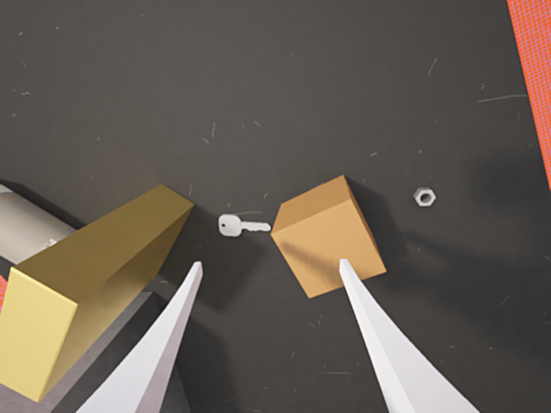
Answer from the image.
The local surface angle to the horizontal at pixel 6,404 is 90 deg.
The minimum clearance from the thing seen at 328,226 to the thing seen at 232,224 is 0.019 meters.
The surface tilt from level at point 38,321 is 0 deg.
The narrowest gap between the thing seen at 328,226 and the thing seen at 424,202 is 0.043 meters.
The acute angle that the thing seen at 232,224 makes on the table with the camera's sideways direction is 0 deg.
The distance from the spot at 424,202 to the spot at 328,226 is 0.094 meters.
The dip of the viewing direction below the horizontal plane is 67 deg.
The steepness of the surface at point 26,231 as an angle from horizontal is 55 deg.
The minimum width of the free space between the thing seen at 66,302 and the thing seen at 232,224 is 0.027 meters.
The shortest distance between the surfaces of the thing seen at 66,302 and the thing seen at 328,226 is 0.082 meters.
